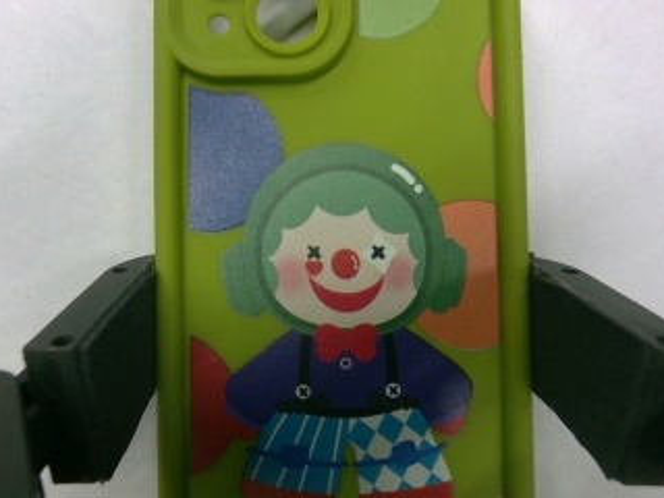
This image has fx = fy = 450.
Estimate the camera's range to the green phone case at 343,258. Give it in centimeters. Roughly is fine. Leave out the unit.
8
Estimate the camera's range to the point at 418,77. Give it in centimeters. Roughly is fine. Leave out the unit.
9
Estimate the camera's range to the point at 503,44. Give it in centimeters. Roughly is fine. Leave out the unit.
9
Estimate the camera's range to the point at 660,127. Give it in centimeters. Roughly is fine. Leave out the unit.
11
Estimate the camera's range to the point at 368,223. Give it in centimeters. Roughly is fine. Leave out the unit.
8
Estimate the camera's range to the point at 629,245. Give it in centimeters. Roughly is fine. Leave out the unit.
11
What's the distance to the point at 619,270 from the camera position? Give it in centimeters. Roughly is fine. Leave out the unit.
11
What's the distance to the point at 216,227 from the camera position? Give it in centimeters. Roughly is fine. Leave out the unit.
8
